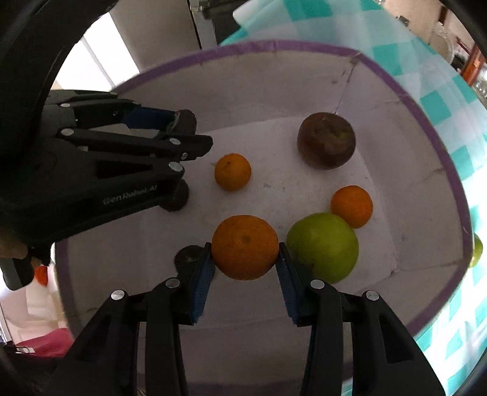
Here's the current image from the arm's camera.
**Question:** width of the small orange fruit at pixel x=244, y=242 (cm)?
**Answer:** About 4 cm

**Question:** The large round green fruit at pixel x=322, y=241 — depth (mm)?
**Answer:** About 130 mm

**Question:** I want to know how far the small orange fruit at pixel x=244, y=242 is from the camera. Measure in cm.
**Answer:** About 10 cm

